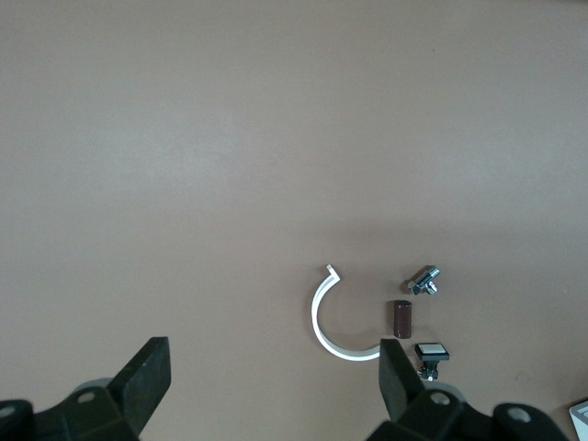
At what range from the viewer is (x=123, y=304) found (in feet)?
2.029

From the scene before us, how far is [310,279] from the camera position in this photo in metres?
0.623

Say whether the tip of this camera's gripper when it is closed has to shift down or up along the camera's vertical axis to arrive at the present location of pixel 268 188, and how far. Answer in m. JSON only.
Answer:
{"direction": "up", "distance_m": 0.123}

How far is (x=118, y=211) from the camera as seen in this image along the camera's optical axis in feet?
1.975

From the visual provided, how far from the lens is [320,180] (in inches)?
23.86

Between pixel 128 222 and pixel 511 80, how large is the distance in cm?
69.4

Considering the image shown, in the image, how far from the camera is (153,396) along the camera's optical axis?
13.5cm

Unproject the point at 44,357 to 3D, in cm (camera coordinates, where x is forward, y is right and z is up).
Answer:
(62.4, -44.6, -23.6)

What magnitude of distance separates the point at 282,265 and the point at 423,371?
1.040ft

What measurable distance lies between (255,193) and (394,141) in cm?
25.1

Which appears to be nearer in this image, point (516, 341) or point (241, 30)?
point (241, 30)

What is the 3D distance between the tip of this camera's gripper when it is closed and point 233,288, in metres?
0.470

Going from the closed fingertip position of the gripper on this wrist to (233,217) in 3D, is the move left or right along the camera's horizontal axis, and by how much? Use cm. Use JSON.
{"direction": "left", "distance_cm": 9.7}

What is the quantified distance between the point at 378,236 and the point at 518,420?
1.741 ft

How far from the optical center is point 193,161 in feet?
1.957

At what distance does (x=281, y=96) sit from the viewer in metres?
0.590

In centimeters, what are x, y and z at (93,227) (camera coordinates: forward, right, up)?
(60.3, -34.7, -0.5)

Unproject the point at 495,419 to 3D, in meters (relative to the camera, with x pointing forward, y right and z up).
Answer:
(0.102, 0.057, -0.056)

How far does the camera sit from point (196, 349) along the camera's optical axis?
0.630 m

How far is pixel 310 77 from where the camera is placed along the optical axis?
1.930ft

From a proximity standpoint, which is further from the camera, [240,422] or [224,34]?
[240,422]

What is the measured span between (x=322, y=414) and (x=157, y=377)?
0.592 m

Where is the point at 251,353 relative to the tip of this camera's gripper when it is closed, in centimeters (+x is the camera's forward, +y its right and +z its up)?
(46.9, -7.1, -16.7)

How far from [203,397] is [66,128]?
1.709ft

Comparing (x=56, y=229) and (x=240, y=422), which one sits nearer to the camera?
(x=56, y=229)
